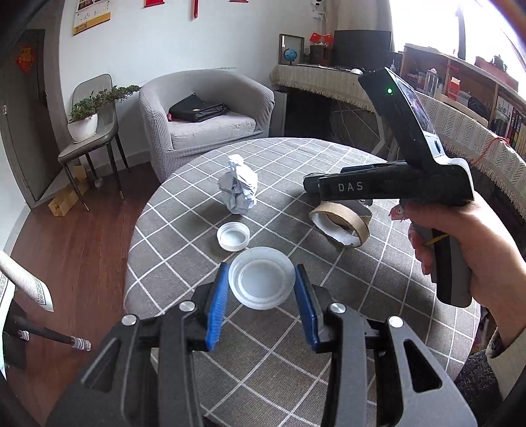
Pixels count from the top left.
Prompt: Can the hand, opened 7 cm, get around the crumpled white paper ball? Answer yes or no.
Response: Yes

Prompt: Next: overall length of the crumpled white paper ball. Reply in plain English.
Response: A ruler laid along the crumpled white paper ball would read about 6.3 cm.

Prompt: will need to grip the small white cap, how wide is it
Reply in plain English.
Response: For the small white cap, the width is 3.2 cm.

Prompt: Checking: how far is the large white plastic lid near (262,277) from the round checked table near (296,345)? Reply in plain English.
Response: Taking depth into account, the large white plastic lid and the round checked table are 6.0 cm apart.

